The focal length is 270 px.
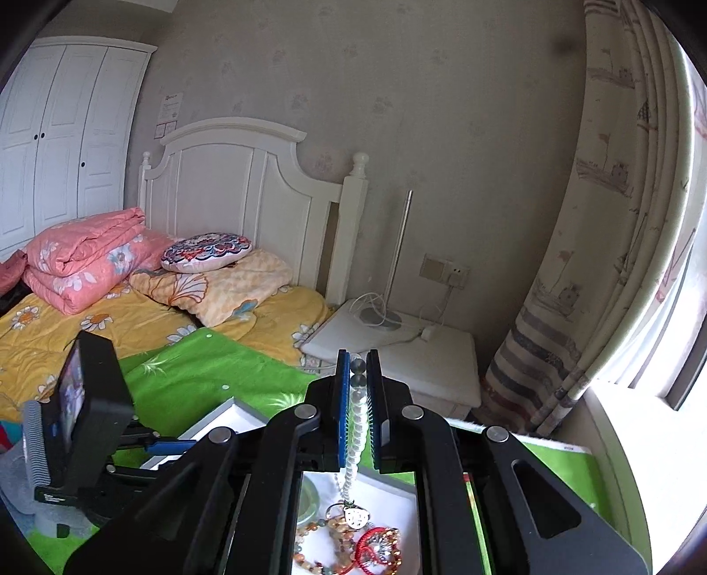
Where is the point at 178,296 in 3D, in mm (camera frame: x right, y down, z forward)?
(-587, 12, 767)

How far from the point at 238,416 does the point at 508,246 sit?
0.954 metres

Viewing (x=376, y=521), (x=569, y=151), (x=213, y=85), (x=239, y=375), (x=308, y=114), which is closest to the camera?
(x=376, y=521)

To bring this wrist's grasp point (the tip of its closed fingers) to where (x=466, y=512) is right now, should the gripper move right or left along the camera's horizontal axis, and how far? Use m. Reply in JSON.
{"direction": "right", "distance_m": 0.022}

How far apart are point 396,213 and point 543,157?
0.610 meters

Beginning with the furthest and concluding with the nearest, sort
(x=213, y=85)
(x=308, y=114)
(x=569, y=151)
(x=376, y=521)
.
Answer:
(x=213, y=85) > (x=308, y=114) > (x=569, y=151) > (x=376, y=521)

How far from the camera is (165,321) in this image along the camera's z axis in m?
0.716

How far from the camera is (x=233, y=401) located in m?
0.315

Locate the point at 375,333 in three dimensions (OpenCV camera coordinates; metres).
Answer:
(0.066, 0.134, 0.880)

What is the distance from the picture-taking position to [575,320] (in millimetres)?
537

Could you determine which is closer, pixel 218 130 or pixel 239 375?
pixel 239 375

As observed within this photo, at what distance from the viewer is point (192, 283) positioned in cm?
79.2

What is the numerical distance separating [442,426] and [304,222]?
104.3cm

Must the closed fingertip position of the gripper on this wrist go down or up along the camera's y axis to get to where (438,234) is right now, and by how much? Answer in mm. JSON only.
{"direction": "up", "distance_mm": 246}

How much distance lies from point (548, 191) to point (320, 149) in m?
0.880

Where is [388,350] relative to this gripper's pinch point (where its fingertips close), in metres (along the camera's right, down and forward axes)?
(0.097, 0.136, 0.674)

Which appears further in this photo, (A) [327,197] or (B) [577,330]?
(A) [327,197]

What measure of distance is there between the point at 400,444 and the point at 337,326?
2.688 ft

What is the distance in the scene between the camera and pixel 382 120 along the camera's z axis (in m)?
0.858

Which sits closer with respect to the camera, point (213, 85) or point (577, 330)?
point (577, 330)

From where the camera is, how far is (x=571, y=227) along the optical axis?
545 millimetres

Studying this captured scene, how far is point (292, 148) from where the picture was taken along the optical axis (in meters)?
0.965

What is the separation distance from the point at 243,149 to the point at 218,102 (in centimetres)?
41.6

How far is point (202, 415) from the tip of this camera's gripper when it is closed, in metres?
0.297

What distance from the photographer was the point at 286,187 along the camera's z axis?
1.012 m

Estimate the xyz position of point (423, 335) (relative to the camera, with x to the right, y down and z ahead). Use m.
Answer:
(0.226, 0.143, 0.886)

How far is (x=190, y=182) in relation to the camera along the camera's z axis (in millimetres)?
1160
